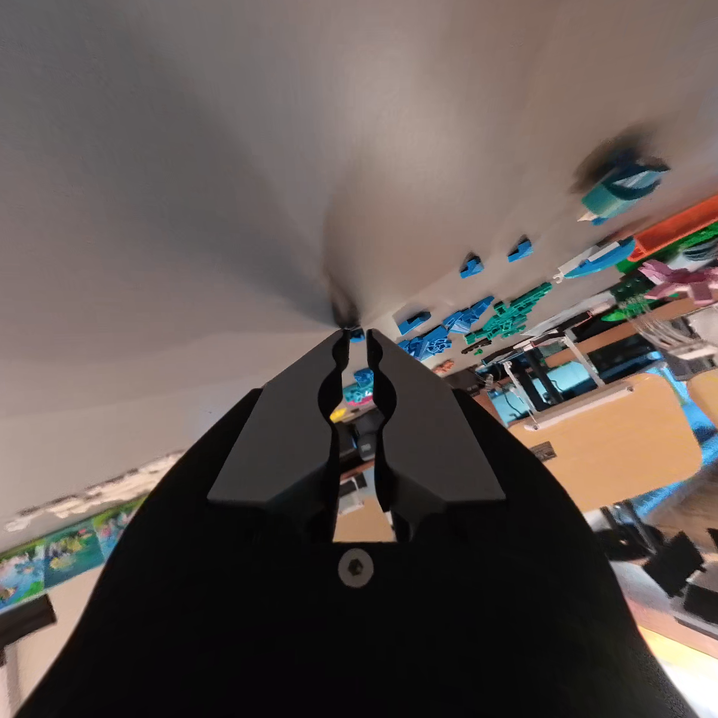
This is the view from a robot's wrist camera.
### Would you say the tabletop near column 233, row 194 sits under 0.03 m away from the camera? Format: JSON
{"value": false}

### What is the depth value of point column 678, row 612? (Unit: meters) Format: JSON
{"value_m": 0.659}

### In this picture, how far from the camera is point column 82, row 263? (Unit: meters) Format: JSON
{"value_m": 0.062}

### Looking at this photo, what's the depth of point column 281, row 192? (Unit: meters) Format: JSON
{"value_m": 0.066}

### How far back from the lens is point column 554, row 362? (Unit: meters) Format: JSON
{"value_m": 0.863}

